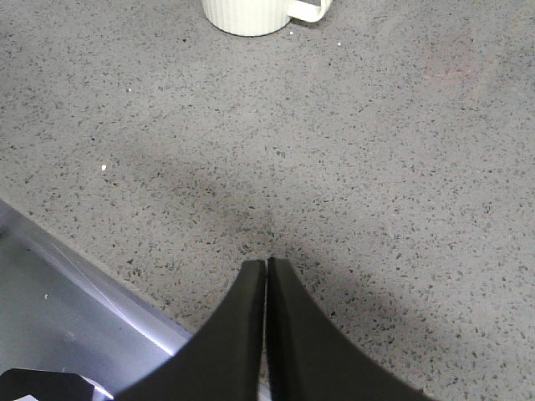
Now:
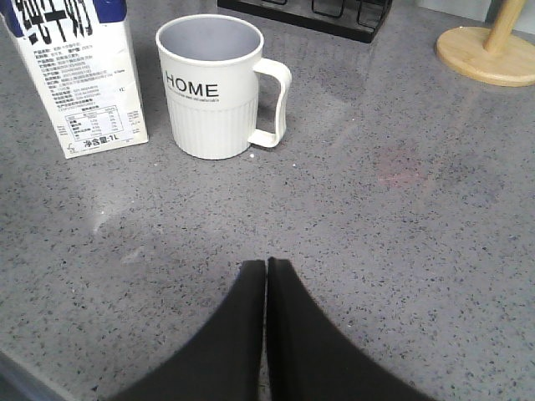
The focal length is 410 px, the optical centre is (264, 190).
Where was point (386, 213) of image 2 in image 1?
[443, 99]
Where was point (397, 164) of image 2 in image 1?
[459, 45]
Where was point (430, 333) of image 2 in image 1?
[482, 226]
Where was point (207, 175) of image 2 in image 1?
[241, 54]
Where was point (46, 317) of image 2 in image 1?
[78, 192]
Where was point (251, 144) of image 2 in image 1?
[291, 19]
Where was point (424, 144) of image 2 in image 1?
[492, 24]
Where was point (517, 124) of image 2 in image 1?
out of view
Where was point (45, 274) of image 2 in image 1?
[74, 151]
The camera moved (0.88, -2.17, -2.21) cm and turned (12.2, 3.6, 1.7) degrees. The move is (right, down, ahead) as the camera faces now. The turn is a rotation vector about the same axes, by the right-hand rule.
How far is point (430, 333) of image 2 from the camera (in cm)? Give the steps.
Same point in image 1: (482, 226)
Lens distortion: small
Without the rotation = (482, 226) rotated by (-12.2, -3.6, -1.7) degrees = (460, 308)
Parallax in x = 460 - 430 = 30 px
Pixels from centre = 460 - 264 = 196 px
Depth = (focal length · move right - pixels from centre · move ahead) / parallax = (410 · 0.88 - 196 · (-2.21)) / 30 = (360.8 - (-433.16)) / 30 = 793.96 / 30 = 26.5 cm
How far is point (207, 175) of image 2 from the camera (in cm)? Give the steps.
Same point in image 1: (241, 54)
Lens distortion: small
Without the rotation = (241, 54) rotated by (-12.2, -3.6, -1.7) degrees = (214, 146)
Parallax in y = 146 - 175 = -29 px
Pixels from centre = 146 - 190 = -44 px
Depth = (focal length · move down - pixels from centre · move ahead) / parallax = (410 · (-2.17) - (-44) · (-2.21)) / (-29) = (-889.7 - 97.24) / (-29) = -986.94 / (-29) = 34.0 cm
